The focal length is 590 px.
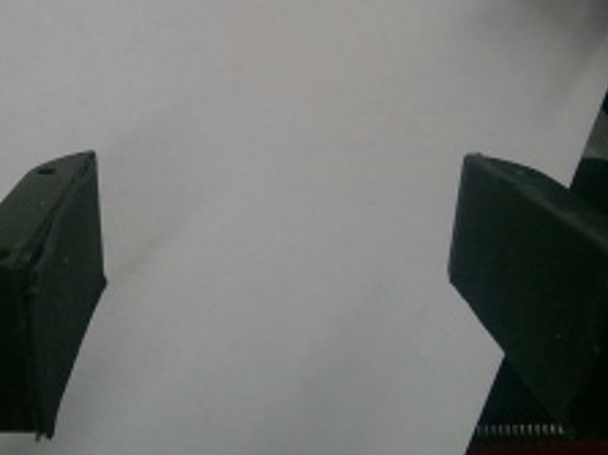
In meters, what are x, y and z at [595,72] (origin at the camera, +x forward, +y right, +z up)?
(0.341, 0.156, 0.085)

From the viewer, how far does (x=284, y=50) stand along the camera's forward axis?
0.709 feet

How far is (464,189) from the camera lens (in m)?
0.113

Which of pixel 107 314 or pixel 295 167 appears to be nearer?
pixel 107 314

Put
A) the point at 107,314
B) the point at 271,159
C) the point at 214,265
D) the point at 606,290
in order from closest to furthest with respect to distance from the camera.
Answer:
the point at 606,290
the point at 107,314
the point at 214,265
the point at 271,159

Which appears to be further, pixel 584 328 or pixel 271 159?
pixel 271 159

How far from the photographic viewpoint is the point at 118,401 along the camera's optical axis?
141 millimetres

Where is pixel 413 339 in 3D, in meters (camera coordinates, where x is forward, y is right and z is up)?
(0.200, 0.034, -0.036)

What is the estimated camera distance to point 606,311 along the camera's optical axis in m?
0.079

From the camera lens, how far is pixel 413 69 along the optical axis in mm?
254

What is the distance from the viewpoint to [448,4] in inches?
11.36

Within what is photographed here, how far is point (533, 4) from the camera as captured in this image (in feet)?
1.092

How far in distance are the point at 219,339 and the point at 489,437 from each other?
0.376 ft

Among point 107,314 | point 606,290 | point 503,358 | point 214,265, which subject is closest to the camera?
point 606,290

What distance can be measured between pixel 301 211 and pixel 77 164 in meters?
0.110

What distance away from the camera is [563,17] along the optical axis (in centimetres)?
34.5

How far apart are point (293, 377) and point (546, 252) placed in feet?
0.320

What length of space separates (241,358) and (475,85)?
0.577ft

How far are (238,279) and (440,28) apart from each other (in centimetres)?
17.0

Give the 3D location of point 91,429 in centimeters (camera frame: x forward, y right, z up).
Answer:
(13.6, -5.0, -4.7)

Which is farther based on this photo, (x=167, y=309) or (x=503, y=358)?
(x=503, y=358)

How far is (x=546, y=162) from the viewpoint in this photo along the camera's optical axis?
0.282 metres

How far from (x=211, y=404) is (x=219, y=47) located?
4.61 inches
